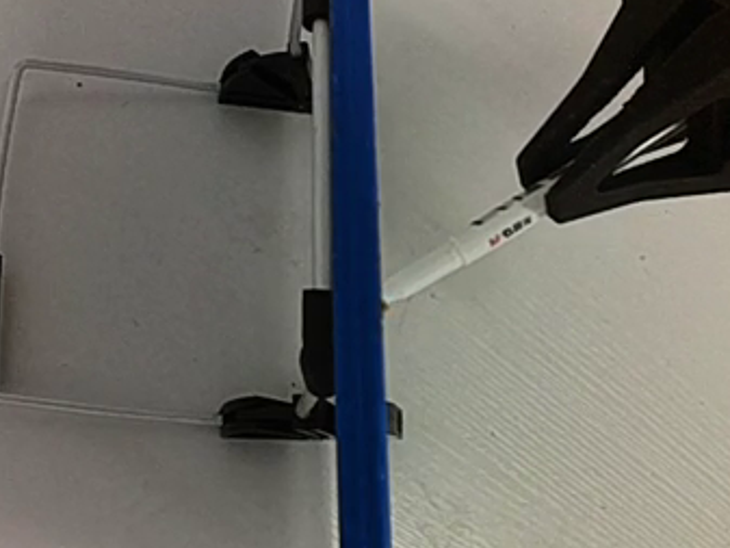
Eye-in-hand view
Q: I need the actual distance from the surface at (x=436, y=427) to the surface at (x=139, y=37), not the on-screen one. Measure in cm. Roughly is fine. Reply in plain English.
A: About 23 centimetres, straight-line.
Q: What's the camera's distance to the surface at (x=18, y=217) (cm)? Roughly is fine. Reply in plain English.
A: That's 29 centimetres.
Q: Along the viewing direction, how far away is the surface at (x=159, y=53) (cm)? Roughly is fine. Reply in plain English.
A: Close to 34 centimetres.
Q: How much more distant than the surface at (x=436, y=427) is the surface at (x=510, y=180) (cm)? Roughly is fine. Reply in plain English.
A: Depth difference is 6 centimetres.
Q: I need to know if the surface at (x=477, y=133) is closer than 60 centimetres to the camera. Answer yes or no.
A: yes
